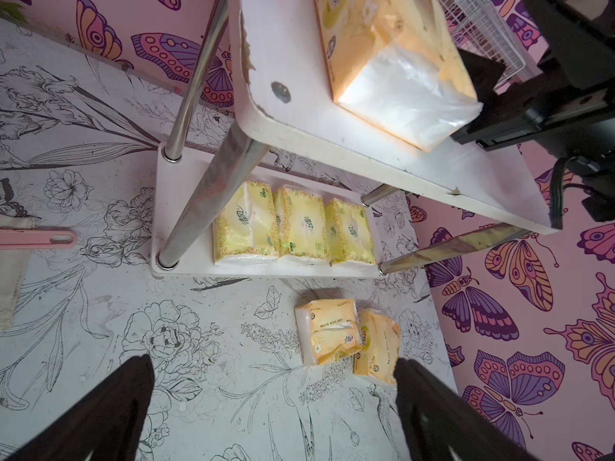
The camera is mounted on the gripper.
1. Is the pink handle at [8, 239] less than 580 mm away from the gripper tips or not?
yes
